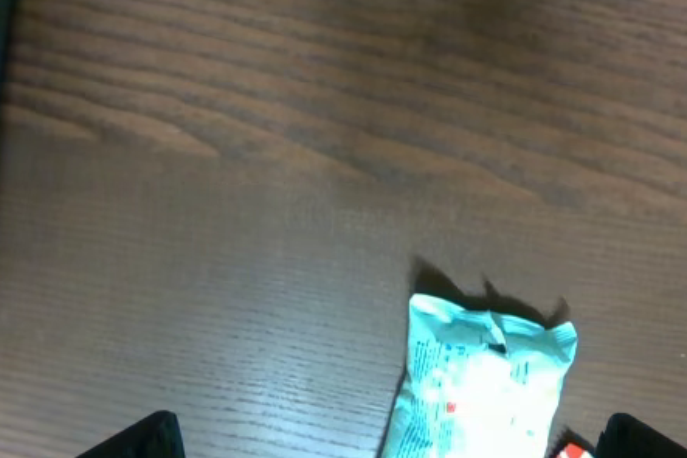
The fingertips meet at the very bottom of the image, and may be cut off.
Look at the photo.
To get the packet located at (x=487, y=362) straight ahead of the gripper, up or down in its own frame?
Down.
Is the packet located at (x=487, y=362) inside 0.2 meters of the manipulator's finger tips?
Yep.
